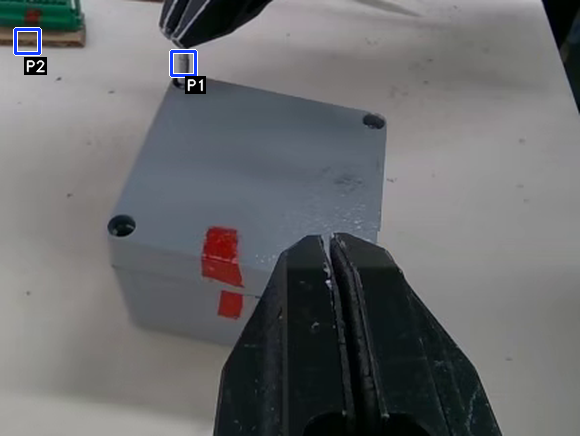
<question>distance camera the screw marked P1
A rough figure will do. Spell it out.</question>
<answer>Sixteen centimetres</answer>
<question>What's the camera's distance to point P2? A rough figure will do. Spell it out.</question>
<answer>Twenty-six centimetres</answer>
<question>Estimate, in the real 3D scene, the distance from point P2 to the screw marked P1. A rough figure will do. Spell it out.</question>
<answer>Fifteen centimetres</answer>
